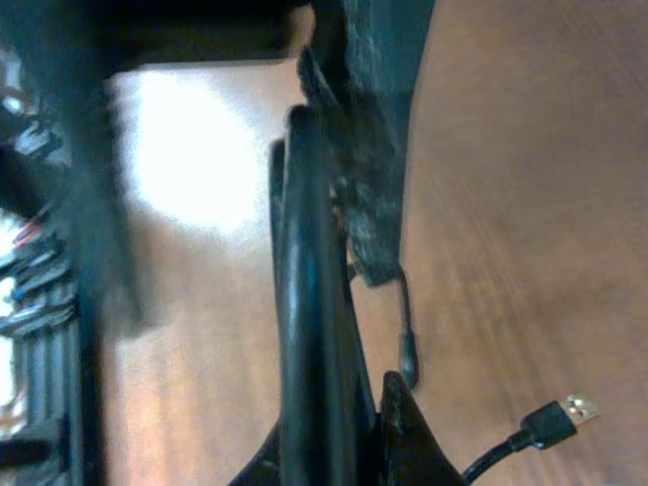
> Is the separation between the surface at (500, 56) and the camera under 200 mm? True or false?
False.
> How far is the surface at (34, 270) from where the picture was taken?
44.8 cm.
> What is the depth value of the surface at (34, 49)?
7.3 cm.
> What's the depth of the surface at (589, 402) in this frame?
26.1 cm.
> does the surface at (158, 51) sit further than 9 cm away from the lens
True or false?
True.
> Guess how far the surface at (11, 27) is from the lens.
7.1 cm.
